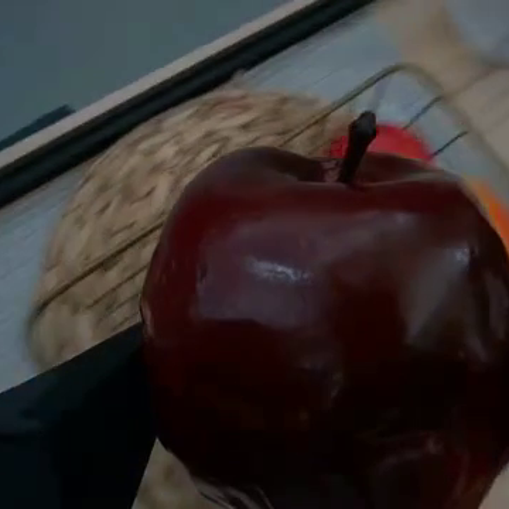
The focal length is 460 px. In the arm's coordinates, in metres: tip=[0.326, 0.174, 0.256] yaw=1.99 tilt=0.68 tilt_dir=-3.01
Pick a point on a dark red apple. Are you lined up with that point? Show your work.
Dark red apple: at (327, 318)
Where the gripper would land if lowered vertically: (330, 338)
Error right in the image: about -0.013 m
Error up in the image: about -0.003 m
Image right, in the arm's axes = (cos(yaw), sin(yaw)) = (cos(1.99), sin(1.99)) = (-0.407, 0.913)
Image up, in the arm's axes = (-sin(yaw), cos(yaw)) = (-0.913, -0.407)
Move = error right * image right + error up * image up = -0.013 * (-0.407, 0.913) + (-0.003) * (-0.913, -0.407) = (0.008, -0.011) m
Target = tip + move = (0.326, 0.174) + (0.008, -0.011) = (0.334, 0.163) m
Distance to move = sqrt(0.008^2 + (-0.011)^2) = 0.014 m
Lined up (within 0.02 m)? 0.014 < 0.02, so yes
